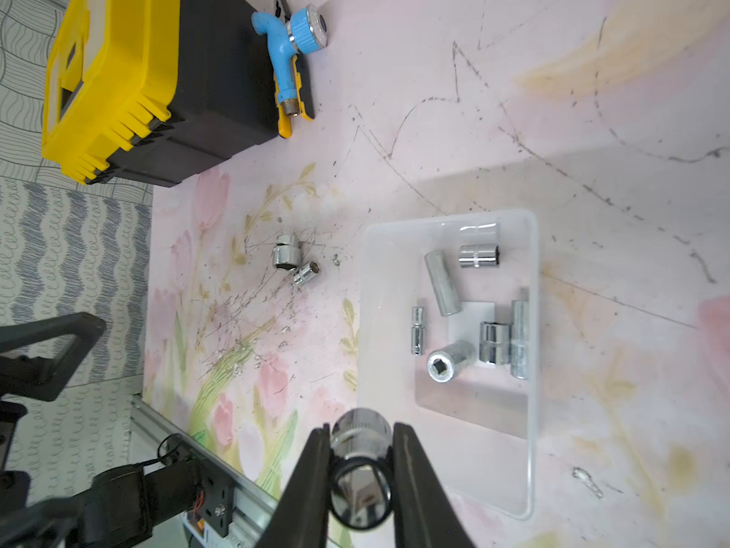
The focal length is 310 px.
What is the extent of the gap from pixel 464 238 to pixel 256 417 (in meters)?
0.337

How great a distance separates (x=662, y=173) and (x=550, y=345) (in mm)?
115

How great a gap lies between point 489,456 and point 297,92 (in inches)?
15.21

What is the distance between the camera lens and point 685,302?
0.176m

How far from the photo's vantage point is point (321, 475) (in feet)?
0.247

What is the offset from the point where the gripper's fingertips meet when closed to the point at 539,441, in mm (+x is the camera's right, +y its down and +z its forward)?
(120, 57, 117)

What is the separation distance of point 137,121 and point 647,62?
0.424 metres

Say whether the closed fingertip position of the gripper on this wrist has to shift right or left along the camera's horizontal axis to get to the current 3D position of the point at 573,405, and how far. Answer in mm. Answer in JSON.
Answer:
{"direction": "right", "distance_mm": 137}

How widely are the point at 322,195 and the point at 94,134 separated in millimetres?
275

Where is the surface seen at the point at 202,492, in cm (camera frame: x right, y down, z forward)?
(-23.7, 29.6, 44.7)

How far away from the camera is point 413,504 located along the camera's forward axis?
0.067 m

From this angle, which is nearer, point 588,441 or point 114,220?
point 588,441

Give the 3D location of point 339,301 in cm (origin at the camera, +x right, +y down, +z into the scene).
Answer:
(-2.8, 2.7, 32.6)

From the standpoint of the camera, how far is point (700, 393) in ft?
0.564

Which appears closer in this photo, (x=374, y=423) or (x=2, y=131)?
(x=374, y=423)

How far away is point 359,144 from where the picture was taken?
1.038 ft

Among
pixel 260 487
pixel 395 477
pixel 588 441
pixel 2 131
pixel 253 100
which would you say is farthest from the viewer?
pixel 2 131

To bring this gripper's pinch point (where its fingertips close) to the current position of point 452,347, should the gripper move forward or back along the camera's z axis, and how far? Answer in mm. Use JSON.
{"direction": "forward", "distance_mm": 132}

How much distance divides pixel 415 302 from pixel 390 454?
7.68 inches

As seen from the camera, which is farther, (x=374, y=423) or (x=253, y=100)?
(x=253, y=100)

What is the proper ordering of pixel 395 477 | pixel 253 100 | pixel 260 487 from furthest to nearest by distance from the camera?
pixel 260 487, pixel 253 100, pixel 395 477

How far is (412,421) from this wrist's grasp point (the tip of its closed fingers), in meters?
0.194

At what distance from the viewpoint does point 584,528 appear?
199 millimetres

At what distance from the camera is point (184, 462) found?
18.09 inches

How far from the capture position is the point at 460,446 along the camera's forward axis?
246mm

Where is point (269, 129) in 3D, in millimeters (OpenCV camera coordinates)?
(-121, -171, 383)

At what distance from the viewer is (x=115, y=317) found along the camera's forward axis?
0.627m
